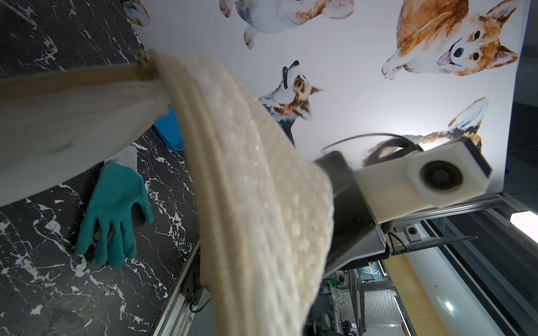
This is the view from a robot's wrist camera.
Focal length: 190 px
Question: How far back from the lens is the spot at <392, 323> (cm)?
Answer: 6.6cm from the camera.

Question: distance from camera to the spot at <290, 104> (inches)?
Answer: The spot at <290, 104> sits about 24.7in away.

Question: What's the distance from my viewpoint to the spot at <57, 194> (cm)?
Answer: About 29.5cm from the camera.

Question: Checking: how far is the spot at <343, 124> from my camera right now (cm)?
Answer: Depth: 62.5cm.

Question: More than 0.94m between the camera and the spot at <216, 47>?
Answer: Nope

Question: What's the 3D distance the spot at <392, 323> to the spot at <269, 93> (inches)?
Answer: They're about 24.4in apart.

